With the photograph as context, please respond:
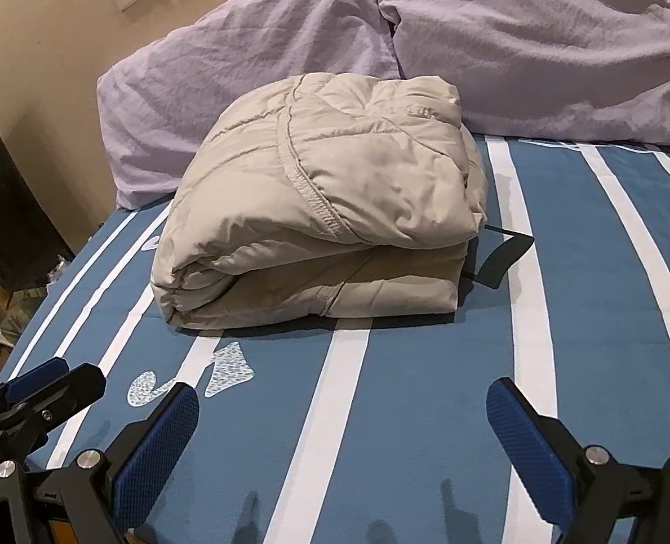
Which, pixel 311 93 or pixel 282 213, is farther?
pixel 311 93

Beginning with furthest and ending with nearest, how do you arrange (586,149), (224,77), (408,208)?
(224,77), (586,149), (408,208)

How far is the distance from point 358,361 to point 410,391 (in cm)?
4.5

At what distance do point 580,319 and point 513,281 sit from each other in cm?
6.4

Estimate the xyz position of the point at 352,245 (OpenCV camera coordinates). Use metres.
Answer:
(0.012, -0.018, 0.235)

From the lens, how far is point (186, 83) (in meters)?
0.485

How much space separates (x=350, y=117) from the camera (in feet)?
0.872

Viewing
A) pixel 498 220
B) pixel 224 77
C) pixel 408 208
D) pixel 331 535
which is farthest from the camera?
pixel 224 77

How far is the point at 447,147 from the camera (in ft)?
0.770

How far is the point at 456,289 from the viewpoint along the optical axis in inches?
9.34

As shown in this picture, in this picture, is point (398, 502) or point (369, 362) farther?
point (369, 362)

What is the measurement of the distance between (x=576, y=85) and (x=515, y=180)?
18.1cm

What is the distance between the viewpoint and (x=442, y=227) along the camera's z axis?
0.213m

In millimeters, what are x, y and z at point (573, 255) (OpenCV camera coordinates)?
(204, -16, 248)

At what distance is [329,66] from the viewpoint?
1.480 feet

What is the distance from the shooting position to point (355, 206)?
0.217 meters

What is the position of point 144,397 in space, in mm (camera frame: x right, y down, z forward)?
(-173, 112, 266)

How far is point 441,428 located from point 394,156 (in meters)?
0.180

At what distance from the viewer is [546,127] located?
0.380 metres

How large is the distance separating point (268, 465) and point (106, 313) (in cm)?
32.5

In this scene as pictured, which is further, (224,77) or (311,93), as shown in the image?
(224,77)

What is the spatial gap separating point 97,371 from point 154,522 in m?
0.136

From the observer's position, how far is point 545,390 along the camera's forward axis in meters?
0.180
